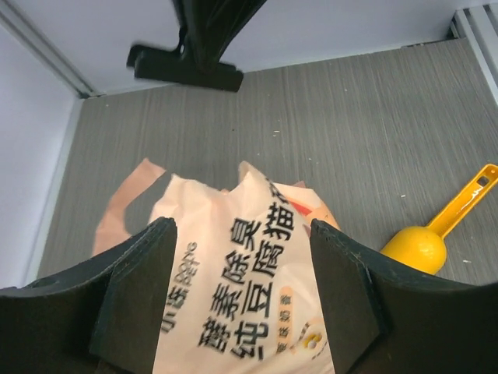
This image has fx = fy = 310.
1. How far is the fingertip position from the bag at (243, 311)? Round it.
~11 centimetres
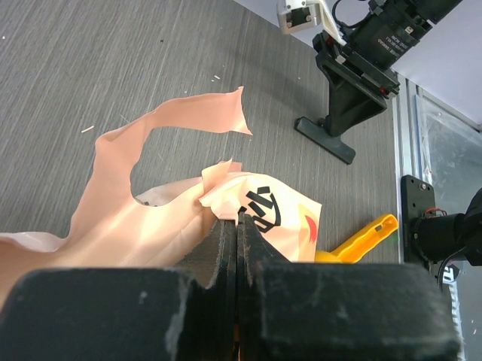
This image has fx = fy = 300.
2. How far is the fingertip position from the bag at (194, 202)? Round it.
~2 centimetres
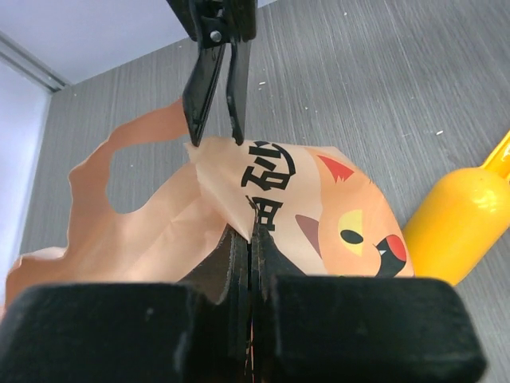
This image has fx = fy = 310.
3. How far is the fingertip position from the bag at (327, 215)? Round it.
~5 centimetres
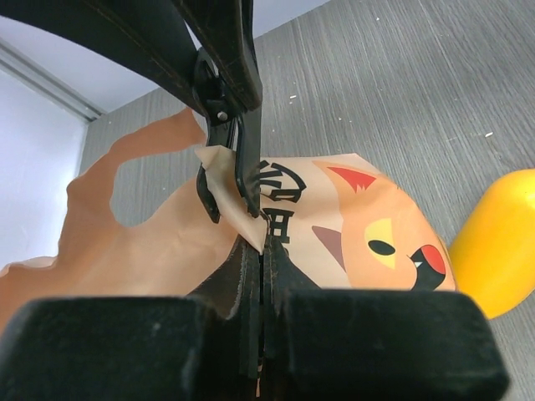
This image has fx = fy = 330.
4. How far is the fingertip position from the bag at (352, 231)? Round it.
~5 centimetres
